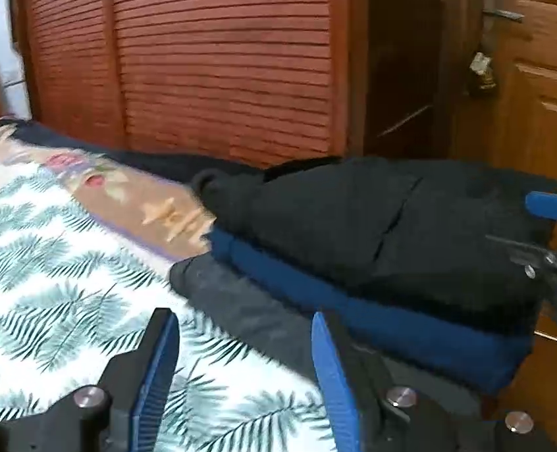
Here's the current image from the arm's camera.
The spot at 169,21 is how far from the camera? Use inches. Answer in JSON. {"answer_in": 32.5}
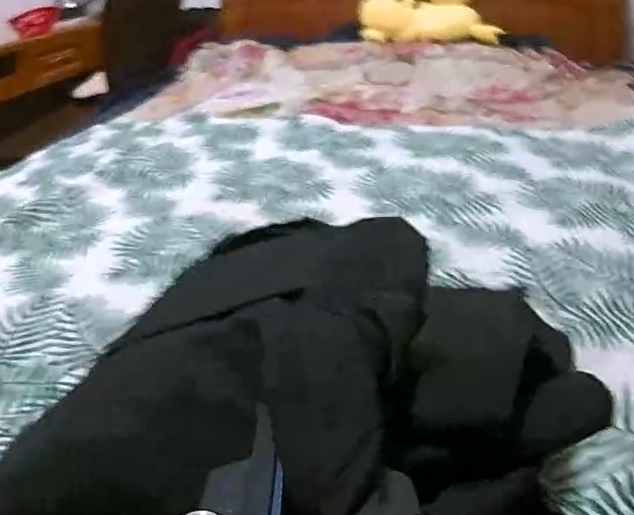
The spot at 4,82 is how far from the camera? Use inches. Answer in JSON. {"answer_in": 57.2}
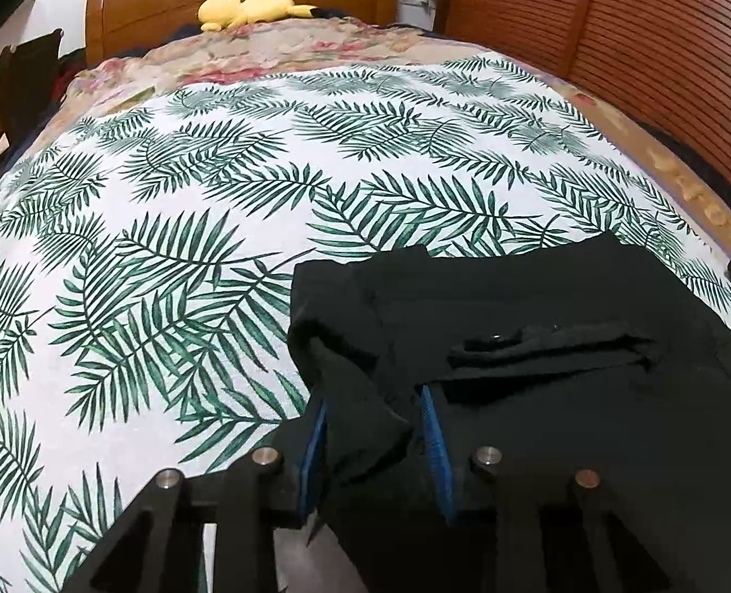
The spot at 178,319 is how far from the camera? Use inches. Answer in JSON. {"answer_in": 6.6}
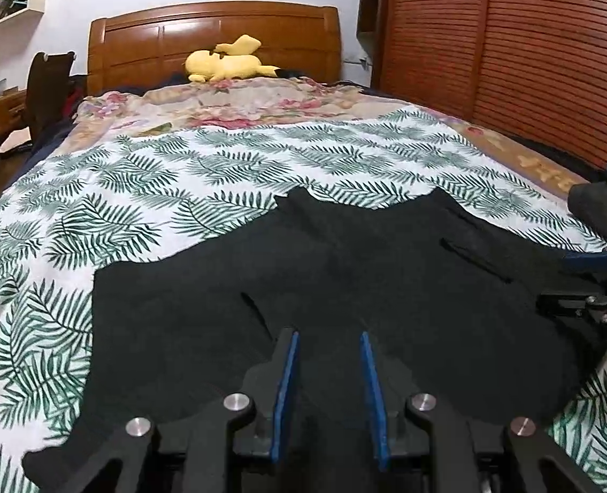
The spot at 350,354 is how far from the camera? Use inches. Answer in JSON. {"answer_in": 7.9}
